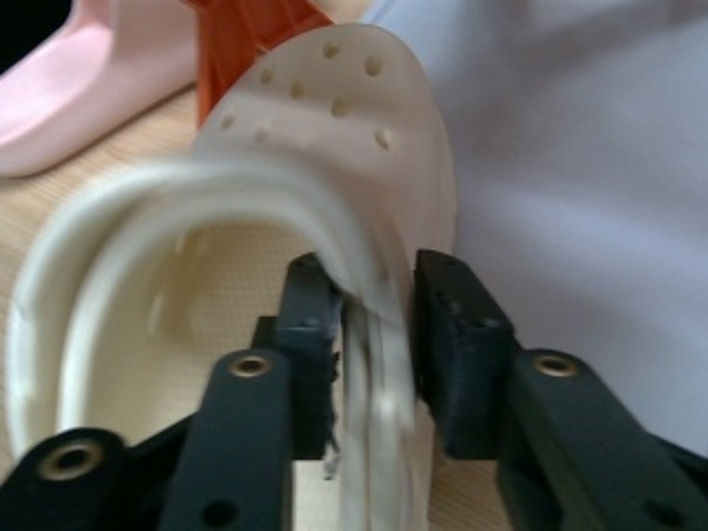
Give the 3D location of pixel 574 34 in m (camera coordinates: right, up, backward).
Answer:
(0.115, 0.121, -0.255)

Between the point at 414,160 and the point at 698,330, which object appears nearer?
the point at 414,160

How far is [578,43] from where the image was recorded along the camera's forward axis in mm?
250

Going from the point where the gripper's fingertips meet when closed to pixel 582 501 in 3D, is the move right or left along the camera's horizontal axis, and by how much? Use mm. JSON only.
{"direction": "right", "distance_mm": 19}

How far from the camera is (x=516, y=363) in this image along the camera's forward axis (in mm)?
73

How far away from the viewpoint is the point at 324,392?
0.250 feet

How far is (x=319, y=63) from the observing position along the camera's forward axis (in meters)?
0.16

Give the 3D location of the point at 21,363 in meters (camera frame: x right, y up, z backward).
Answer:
(-0.086, -0.026, -0.121)

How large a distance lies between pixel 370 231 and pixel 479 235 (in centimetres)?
12.1

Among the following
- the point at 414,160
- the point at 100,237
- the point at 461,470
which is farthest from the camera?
the point at 461,470

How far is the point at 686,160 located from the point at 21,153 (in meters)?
0.34

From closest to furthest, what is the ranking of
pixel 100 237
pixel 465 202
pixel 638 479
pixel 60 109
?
pixel 638 479 → pixel 100 237 → pixel 465 202 → pixel 60 109

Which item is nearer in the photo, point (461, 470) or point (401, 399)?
point (401, 399)

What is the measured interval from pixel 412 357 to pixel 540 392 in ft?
0.09

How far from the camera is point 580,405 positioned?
64mm

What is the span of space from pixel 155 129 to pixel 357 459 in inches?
10.46

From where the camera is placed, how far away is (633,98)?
223 millimetres

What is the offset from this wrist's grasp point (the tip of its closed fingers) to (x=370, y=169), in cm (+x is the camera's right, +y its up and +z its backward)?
(0.0, 3.3, -2.0)

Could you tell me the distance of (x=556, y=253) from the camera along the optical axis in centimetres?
18.7

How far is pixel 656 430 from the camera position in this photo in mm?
148

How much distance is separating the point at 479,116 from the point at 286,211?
17.5 centimetres

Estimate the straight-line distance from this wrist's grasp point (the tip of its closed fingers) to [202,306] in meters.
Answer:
0.08

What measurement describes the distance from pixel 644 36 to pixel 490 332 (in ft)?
0.80

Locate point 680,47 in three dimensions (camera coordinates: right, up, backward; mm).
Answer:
(156, 104, -234)

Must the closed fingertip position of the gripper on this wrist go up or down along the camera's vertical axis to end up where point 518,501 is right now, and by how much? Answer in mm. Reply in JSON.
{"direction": "down", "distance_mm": 27}

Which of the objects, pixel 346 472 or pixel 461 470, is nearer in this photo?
pixel 346 472

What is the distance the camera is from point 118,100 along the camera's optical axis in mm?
289
